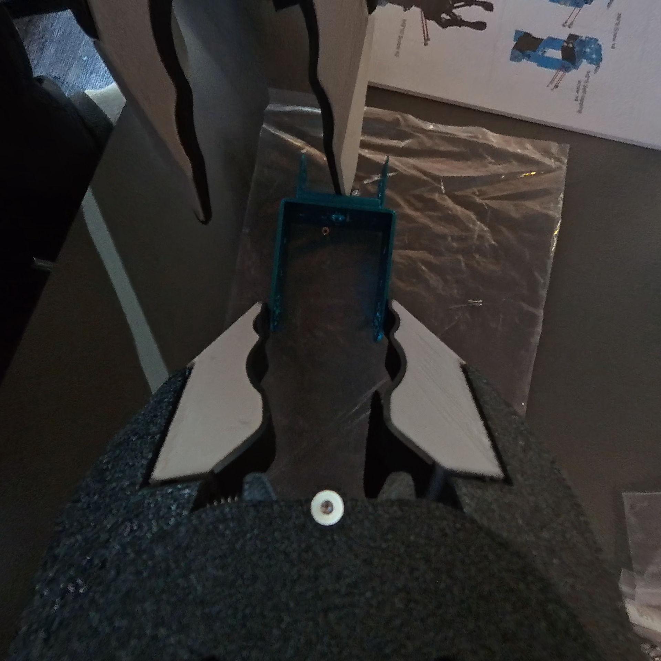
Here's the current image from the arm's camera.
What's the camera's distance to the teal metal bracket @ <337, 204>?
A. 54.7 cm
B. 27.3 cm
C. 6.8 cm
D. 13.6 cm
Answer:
D.
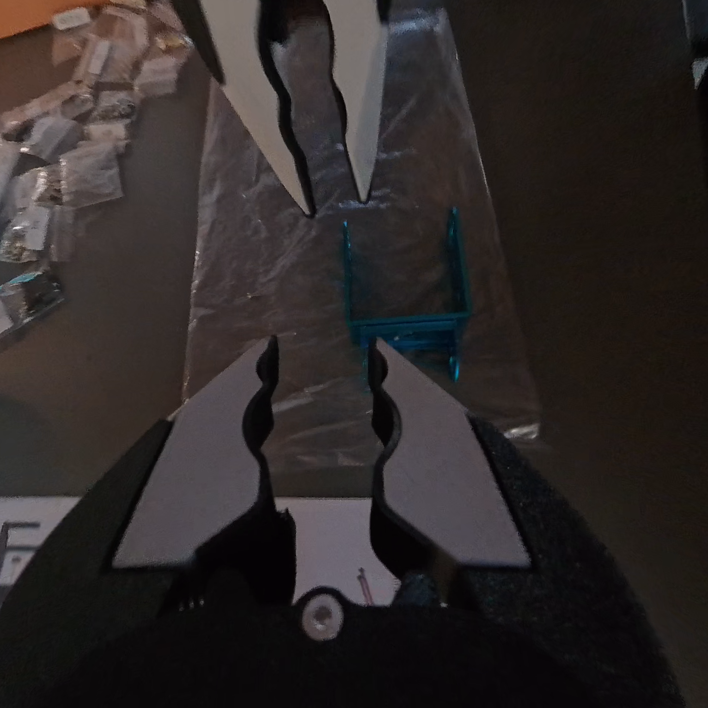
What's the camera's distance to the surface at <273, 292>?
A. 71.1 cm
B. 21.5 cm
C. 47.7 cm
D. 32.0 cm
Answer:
B.
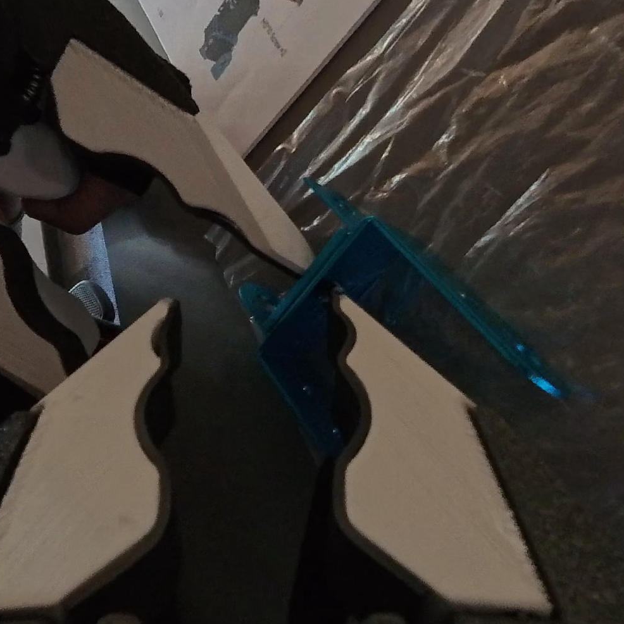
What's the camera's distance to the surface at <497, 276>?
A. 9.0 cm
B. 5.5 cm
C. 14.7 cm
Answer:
C.
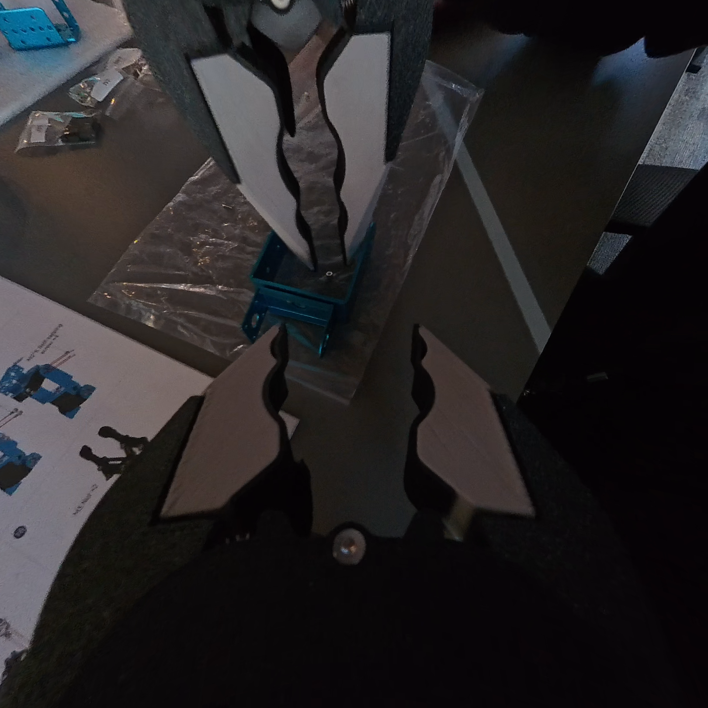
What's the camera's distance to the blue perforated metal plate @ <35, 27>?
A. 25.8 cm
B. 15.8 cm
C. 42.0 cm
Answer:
A.
